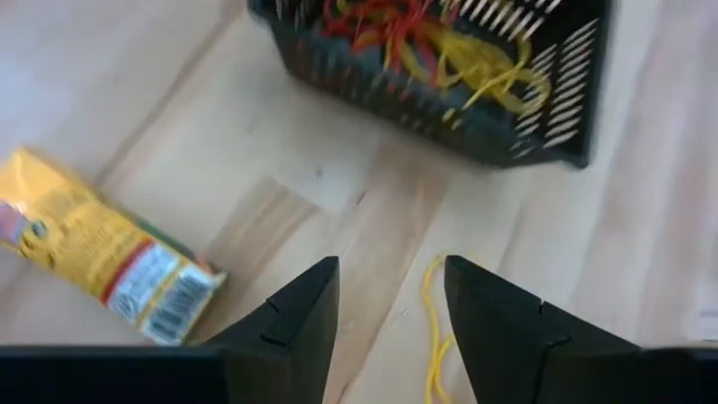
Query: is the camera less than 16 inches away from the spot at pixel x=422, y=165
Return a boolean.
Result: True
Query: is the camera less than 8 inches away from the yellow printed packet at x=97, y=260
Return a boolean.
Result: True
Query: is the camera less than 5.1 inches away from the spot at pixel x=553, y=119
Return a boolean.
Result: False
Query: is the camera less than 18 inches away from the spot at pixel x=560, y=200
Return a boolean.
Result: True
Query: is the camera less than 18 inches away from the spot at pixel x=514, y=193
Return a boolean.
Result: True
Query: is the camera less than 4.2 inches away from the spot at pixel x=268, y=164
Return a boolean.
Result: False
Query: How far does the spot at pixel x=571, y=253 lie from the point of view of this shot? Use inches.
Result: 8.1 inches
